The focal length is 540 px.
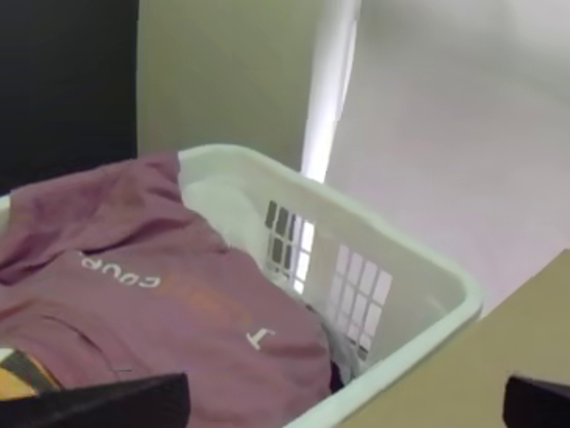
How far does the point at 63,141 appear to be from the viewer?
1.134m

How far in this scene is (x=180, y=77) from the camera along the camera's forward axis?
1064 millimetres

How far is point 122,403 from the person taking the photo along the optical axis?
0.260 ft

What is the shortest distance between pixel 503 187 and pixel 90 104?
889 millimetres

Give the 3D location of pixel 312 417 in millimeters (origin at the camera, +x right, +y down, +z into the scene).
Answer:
(16, 128, 325)

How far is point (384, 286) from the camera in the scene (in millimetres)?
553

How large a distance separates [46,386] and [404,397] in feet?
0.778

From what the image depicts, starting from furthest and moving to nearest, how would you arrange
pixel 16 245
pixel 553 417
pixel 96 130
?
pixel 96 130, pixel 16 245, pixel 553 417

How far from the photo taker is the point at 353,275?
58.5cm

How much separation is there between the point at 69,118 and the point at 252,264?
766mm

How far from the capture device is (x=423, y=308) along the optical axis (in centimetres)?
51.6

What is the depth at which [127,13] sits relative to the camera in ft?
3.574

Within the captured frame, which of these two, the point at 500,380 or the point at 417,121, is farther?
the point at 417,121

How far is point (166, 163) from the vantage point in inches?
24.35

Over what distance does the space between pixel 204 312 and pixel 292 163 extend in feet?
1.610

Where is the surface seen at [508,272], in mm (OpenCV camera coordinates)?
(296, 75, 673)

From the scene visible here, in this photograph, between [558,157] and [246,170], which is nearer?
[558,157]

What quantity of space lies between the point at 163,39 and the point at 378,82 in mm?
537

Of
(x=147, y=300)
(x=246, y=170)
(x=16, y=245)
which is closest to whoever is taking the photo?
(x=147, y=300)

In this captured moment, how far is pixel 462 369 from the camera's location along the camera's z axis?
36.6 cm

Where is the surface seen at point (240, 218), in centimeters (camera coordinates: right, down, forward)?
(-5.1, 0.5, 62.2)

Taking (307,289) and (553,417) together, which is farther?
(307,289)

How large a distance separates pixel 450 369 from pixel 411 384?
37mm
